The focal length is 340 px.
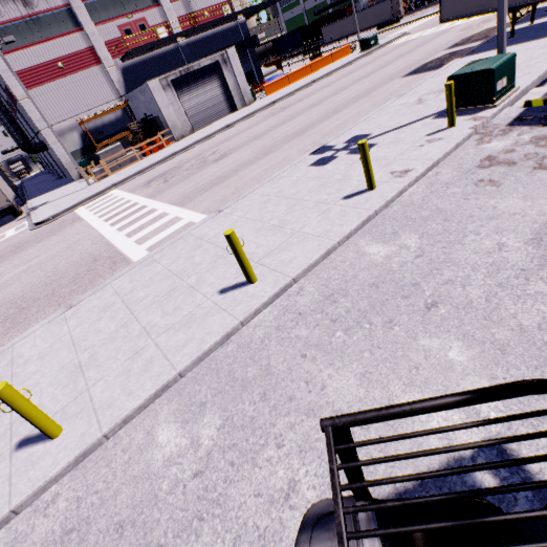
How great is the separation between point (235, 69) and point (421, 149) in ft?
88.0

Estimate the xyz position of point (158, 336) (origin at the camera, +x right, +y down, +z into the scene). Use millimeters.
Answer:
(-2173, 1193, 6376)

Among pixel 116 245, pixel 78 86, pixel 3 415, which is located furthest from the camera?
pixel 78 86

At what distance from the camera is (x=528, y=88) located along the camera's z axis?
10222 millimetres

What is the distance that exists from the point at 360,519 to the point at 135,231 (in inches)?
510

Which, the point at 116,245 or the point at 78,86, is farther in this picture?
the point at 78,86

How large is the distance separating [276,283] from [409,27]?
49151mm

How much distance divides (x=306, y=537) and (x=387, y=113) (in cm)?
1408

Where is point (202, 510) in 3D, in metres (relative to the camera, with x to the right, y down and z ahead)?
(-0.77, 2.58, 3.73)

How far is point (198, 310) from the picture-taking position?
6.61 meters

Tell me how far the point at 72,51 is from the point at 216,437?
37132 mm

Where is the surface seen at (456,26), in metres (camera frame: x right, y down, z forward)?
(15.16, -20.48, 27.30)

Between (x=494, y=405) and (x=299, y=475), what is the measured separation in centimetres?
217

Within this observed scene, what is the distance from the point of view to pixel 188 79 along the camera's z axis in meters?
28.2

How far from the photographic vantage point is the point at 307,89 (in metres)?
28.4

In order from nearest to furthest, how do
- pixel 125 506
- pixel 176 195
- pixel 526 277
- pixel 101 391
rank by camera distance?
pixel 125 506, pixel 526 277, pixel 101 391, pixel 176 195

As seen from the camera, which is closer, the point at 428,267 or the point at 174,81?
the point at 428,267

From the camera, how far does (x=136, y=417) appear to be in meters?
5.15

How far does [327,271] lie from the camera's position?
639cm

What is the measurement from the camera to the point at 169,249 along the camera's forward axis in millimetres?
9653

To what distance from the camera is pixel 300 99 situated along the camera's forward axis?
25.6 m

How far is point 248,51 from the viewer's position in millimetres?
38367

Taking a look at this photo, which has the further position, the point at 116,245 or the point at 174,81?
the point at 174,81
